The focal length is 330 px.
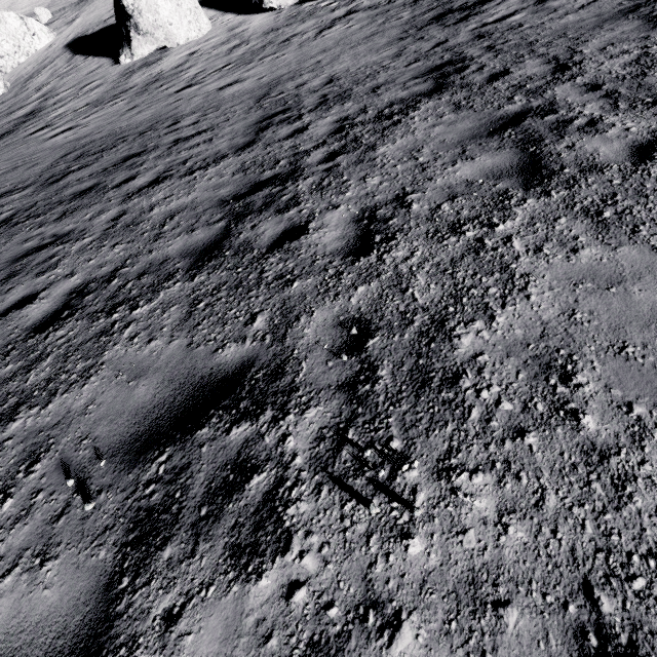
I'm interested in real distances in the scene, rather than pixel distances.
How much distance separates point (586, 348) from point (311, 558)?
219cm

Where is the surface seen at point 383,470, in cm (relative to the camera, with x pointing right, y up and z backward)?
(33, -85, -197)

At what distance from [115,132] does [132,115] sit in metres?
1.81

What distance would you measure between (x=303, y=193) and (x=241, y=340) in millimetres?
2843

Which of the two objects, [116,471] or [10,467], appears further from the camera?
[10,467]

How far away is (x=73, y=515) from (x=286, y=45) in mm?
17939

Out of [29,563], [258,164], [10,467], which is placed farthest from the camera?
[258,164]

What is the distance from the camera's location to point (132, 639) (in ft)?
5.81

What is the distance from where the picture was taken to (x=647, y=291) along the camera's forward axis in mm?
2404

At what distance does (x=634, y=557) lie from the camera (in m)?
1.51

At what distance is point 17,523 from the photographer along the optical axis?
7.89 feet

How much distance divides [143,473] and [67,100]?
2476 cm

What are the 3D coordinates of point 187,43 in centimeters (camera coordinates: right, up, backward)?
(-826, 1667, -1922)

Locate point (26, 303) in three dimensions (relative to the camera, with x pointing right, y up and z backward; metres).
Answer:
(-4.38, 0.36, -4.75)

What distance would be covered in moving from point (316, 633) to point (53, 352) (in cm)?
395

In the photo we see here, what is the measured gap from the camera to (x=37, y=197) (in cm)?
851

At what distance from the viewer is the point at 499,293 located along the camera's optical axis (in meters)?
2.72

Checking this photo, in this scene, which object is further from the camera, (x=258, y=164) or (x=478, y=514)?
(x=258, y=164)

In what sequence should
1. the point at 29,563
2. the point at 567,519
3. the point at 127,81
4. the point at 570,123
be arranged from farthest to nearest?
the point at 127,81
the point at 570,123
the point at 29,563
the point at 567,519

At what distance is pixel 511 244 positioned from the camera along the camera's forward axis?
10.1 feet

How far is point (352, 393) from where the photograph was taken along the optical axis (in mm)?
2404

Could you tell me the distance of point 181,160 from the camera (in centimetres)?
764
